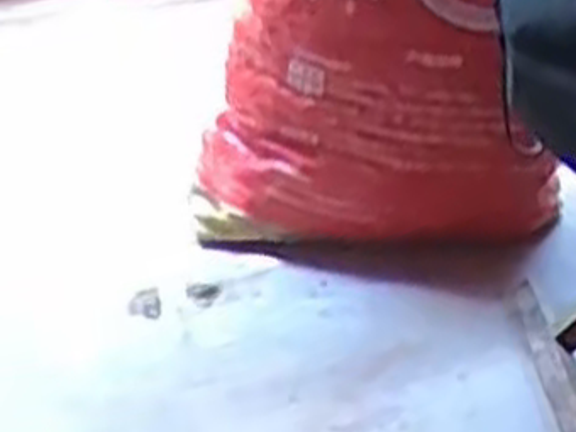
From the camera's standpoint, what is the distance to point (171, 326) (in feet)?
4.486

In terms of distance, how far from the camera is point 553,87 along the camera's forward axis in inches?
40.93

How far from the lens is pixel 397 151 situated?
1.366 m

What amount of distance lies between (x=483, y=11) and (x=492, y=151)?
5.78 inches

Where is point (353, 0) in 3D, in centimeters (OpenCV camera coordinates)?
(6.6, -21.9, 133.5)

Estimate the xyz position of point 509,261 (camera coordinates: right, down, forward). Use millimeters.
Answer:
(245, 51, 1464)

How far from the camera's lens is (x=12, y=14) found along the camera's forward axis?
2439 mm

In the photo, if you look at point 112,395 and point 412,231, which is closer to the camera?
point 112,395

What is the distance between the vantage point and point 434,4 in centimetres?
134.3

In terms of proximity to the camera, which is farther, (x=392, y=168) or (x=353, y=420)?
(x=392, y=168)

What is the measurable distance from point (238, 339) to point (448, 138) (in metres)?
0.300

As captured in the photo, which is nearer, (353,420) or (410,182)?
(353,420)

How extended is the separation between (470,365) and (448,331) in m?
0.066

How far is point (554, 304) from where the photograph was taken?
1322 mm

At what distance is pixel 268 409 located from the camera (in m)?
1.233

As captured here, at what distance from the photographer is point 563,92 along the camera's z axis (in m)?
1.036

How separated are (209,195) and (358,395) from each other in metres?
0.317

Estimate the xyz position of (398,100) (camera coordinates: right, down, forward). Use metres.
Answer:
(0.113, -0.117, 1.334)

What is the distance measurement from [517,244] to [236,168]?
1.061ft

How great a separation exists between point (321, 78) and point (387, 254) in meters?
0.228

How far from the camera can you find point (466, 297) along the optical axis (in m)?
1.394
